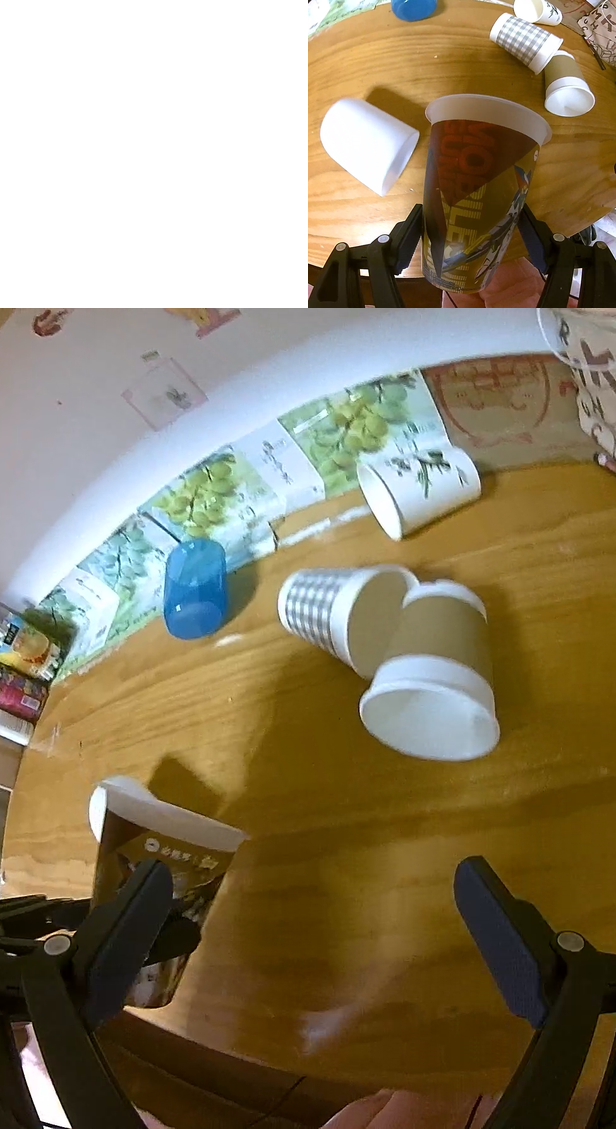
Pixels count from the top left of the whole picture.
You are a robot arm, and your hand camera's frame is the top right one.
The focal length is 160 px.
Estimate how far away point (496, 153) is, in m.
0.070
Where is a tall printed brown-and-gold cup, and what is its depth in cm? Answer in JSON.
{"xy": [477, 189], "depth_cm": 7.2}
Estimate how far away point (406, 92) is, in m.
0.161
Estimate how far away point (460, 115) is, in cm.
7.2
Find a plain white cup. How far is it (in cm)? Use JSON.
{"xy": [368, 144], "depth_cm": 10.2}
